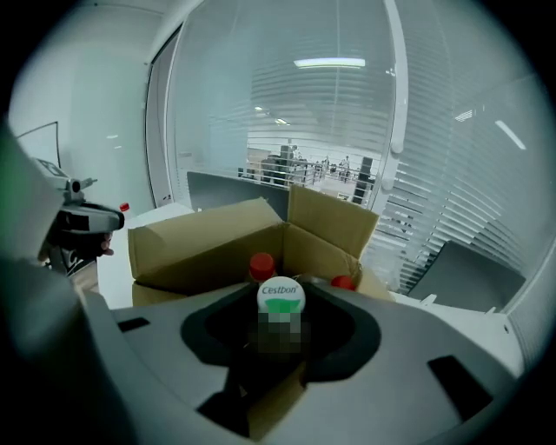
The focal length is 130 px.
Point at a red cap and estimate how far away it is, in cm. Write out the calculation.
Pixel: (261, 264)
Edge pixels: (249, 267), (274, 267)
Size in the image = 274 - 249 = 25 px
Physical size: about 3.0 cm
Distance from the camera = focal length * physical size / size in the image = 130 * 3.0 / 25 = 15.6 cm
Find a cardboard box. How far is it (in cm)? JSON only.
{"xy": [194, 254], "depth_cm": 17.7}
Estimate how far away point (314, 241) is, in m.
0.26
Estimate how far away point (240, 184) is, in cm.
47.6
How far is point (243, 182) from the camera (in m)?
0.47
